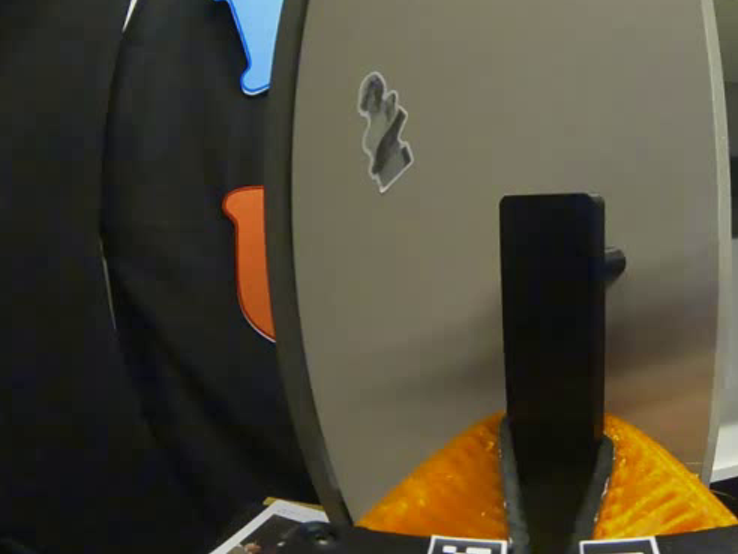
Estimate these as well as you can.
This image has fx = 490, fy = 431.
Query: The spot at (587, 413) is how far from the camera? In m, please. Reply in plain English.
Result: The spot at (587, 413) lies at roughly 0.108 metres from the camera.
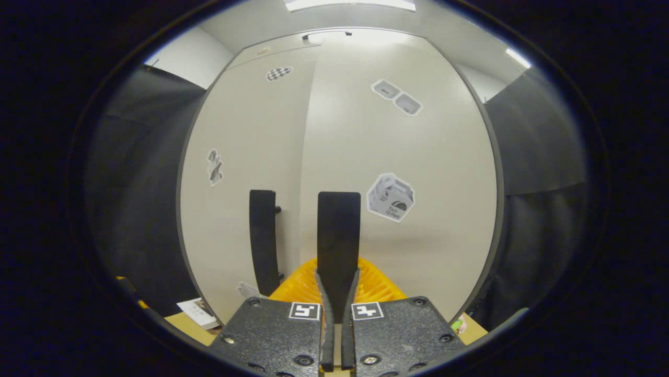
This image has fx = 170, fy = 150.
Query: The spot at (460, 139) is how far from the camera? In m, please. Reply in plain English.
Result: The spot at (460, 139) lies at roughly 0.151 metres from the camera.
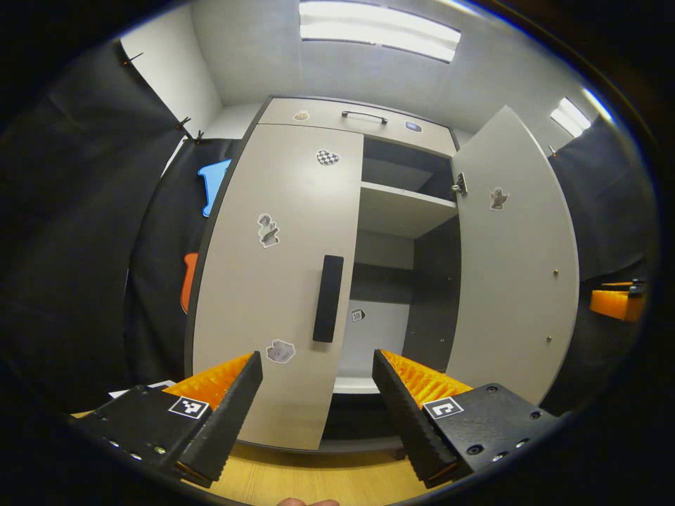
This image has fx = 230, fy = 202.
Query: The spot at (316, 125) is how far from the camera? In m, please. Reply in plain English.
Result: The spot at (316, 125) lies at roughly 0.412 metres from the camera.
